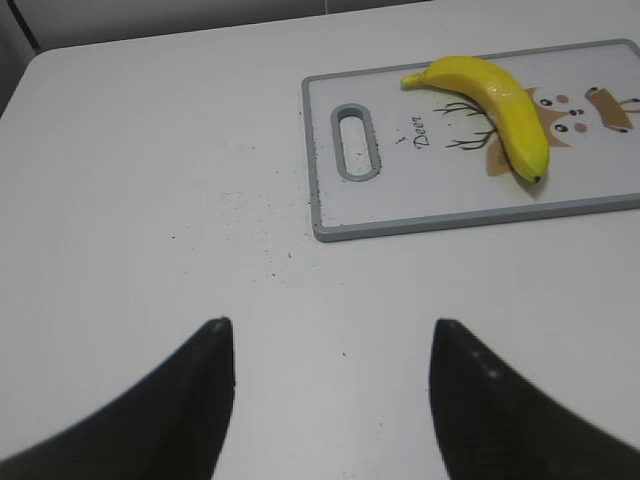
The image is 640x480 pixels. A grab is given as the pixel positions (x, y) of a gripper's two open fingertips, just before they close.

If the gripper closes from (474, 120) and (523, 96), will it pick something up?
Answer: Yes

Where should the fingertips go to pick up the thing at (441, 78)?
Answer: [[467, 129], [535, 96]]

